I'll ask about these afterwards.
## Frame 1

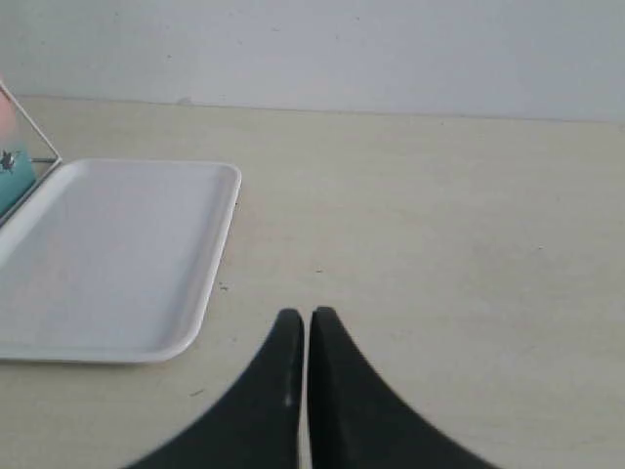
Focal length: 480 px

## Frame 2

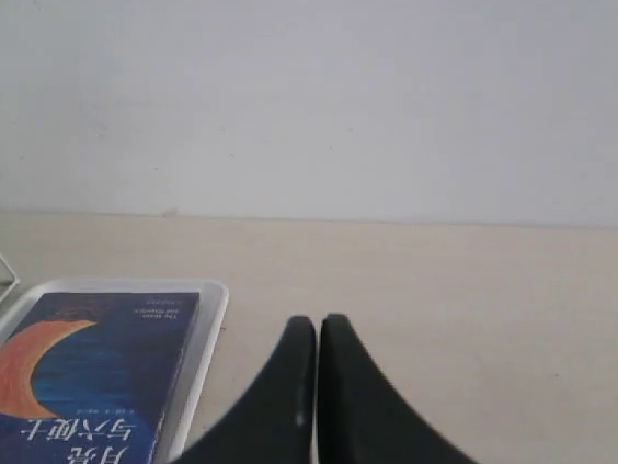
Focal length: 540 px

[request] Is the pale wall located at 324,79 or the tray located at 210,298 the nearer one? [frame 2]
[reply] The tray
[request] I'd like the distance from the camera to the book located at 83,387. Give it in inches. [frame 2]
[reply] 16.1 inches
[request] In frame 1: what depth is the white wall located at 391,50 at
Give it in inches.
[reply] 24.2 inches
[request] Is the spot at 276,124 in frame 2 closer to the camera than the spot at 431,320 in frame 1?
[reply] No
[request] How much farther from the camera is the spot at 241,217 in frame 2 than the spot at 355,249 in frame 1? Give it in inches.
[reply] 11.6 inches
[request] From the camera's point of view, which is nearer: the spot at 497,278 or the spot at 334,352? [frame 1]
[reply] The spot at 334,352
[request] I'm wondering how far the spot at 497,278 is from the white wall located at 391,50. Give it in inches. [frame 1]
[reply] 13.6 inches
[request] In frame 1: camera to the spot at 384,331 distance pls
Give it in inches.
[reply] 13.5 inches
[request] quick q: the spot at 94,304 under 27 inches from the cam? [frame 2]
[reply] Yes
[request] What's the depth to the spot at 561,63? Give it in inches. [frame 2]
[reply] 23.3 inches
